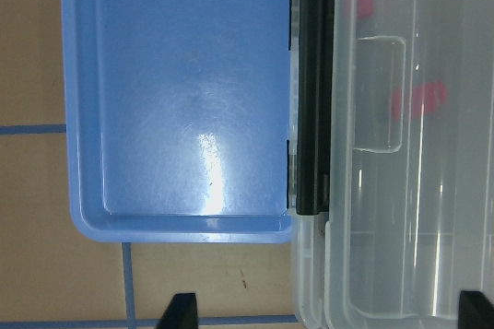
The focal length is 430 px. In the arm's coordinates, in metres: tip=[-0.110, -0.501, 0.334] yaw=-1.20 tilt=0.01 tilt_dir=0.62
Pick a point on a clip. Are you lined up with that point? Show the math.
Clip: pixel (311, 95)
Spot straight below the gripper: (314, 199)
Offset right in the picture ≈ -0.002 m
Offset up in the picture ≈ 0.077 m
Picture right, in the arm's axes = (cos(yaw), sin(yaw)) = (cos(-1.20), sin(-1.20)) = (0.362, -0.932)
Picture up, in the arm's axes = (-sin(yaw), cos(yaw)) = (0.932, 0.362)
Move = offset right × picture right + offset up × picture up = -0.002 × (0.362, -0.932) + 0.077 × (0.932, 0.362) = (0.071, 0.030) m
Goal = tip + move = (-0.110, -0.501) + (0.071, 0.030) = (-0.039, -0.471) m
Distance to move = √(0.071² + 0.030²) = 0.077 m
Lined up (within 0.02 m)? 0.077 ≥ 0.02, so no
